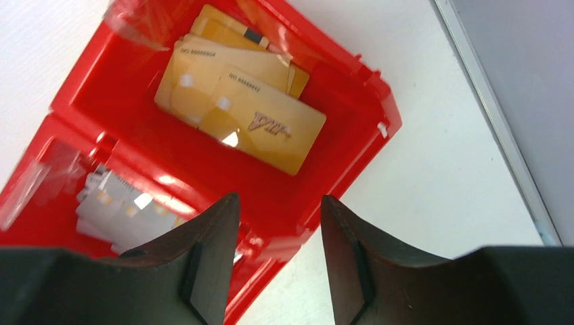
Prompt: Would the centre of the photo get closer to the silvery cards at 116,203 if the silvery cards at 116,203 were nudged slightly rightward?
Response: yes

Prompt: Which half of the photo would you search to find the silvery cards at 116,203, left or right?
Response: left

